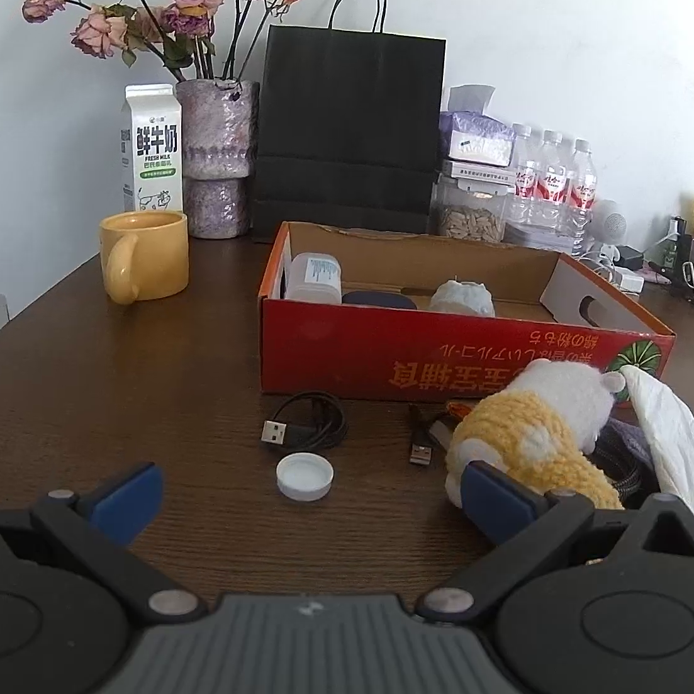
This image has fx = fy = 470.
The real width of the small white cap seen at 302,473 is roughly 2.9 cm.
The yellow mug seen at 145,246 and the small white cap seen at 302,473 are 29.3 cm apart.
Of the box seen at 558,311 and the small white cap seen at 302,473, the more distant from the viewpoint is the box.
